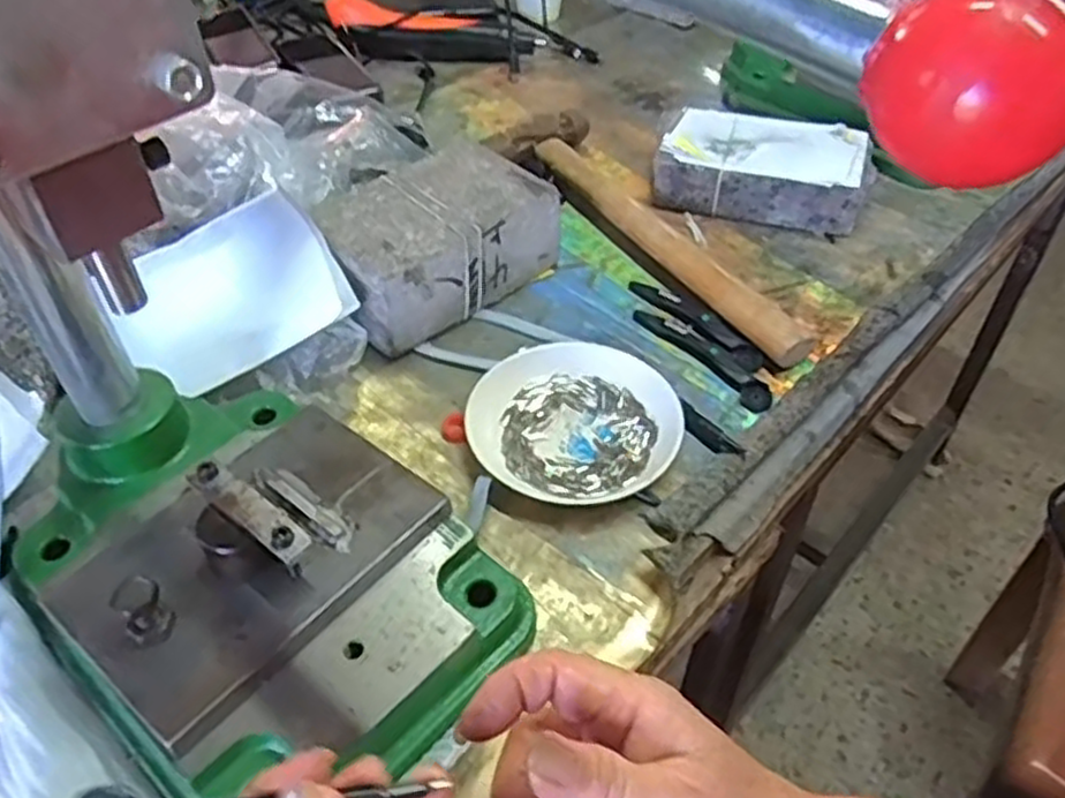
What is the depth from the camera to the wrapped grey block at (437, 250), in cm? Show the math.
Opposite edges: (350, 283), (558, 192)
True size parallel to the image plane: about 15.4 cm
Apparent size = sqrt((558 - 350)^2 + (283 - 192)^2) = 227 px
Focal length: about 830 px
Depth = focal length * true size / apparent size = 830 * 15.4 / 227 = 56.3 cm
